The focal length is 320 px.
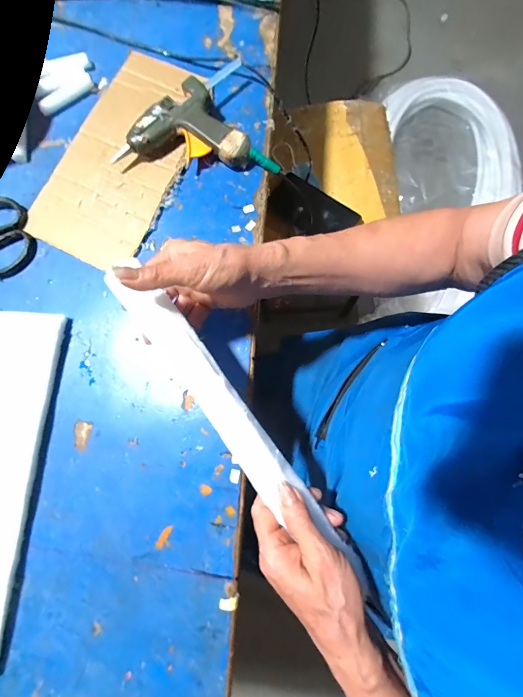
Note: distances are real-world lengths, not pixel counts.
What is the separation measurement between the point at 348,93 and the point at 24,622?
5.132 ft

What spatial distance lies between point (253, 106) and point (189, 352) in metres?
0.341

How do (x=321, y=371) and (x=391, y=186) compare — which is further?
(x=391, y=186)

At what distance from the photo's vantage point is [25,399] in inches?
13.73

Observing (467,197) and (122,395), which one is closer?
(122,395)

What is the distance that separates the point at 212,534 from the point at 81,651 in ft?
0.535

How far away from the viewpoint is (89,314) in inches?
14.54

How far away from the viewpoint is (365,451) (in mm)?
278

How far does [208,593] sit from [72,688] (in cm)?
15.1

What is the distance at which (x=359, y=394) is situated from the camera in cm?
33.6

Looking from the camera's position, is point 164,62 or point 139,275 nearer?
point 139,275

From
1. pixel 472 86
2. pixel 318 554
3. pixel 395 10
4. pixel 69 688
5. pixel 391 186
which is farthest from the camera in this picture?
pixel 395 10

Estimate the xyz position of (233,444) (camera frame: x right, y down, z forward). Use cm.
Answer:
(-2.3, 7.9, 26.7)

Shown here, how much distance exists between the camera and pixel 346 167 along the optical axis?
62.1cm

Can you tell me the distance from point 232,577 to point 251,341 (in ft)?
0.761

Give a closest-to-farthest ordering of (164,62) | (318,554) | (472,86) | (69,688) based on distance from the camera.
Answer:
1. (318,554)
2. (69,688)
3. (164,62)
4. (472,86)

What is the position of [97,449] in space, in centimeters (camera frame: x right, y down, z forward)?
(-17.4, 10.7, 34.3)

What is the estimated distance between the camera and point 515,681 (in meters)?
0.142

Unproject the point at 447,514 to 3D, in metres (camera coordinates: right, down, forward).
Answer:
(0.095, 0.085, 0.165)

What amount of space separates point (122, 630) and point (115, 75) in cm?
63.5

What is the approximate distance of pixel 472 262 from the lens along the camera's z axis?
285 millimetres

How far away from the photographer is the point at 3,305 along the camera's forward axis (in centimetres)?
37.3

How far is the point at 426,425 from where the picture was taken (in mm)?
193
